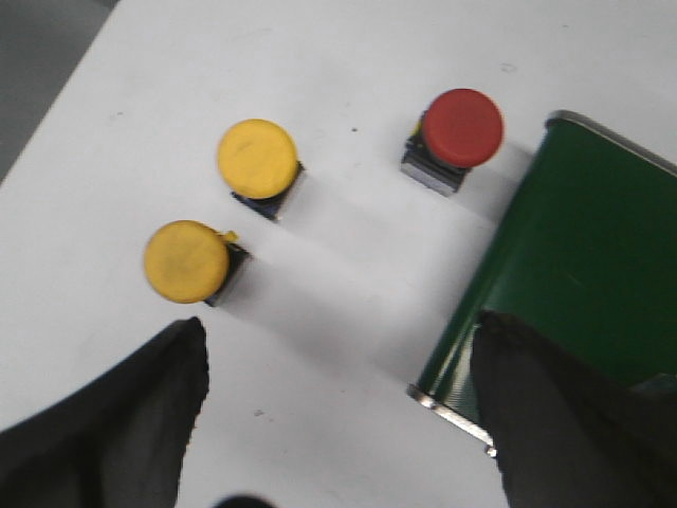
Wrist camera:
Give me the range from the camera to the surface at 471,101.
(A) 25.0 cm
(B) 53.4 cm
A
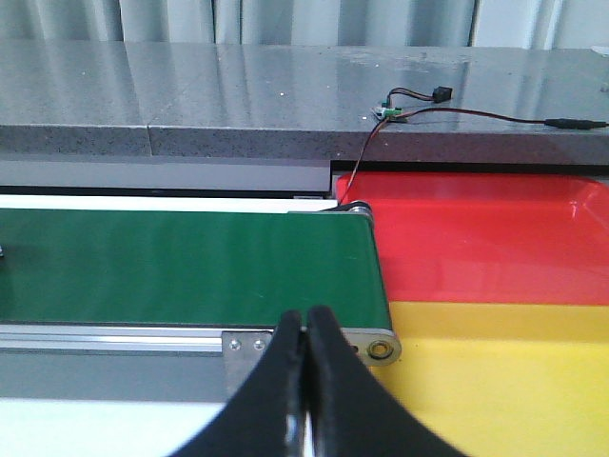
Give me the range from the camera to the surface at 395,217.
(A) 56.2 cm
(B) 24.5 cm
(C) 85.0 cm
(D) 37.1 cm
A
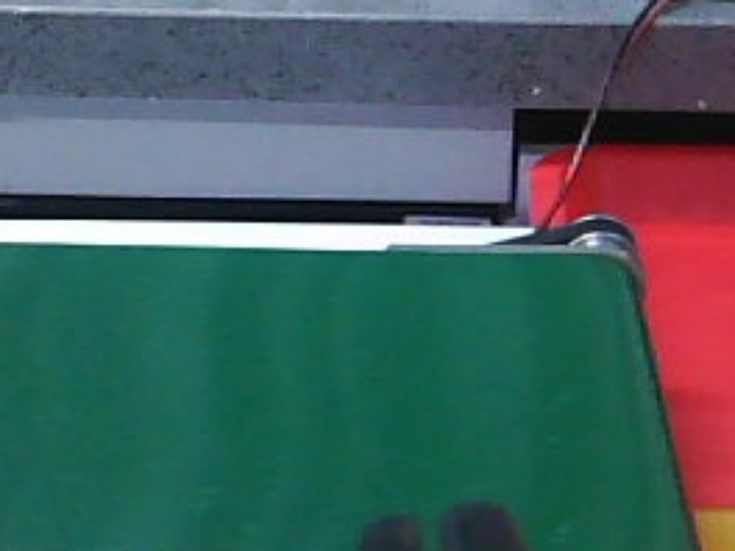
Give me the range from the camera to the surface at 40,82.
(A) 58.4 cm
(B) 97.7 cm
A
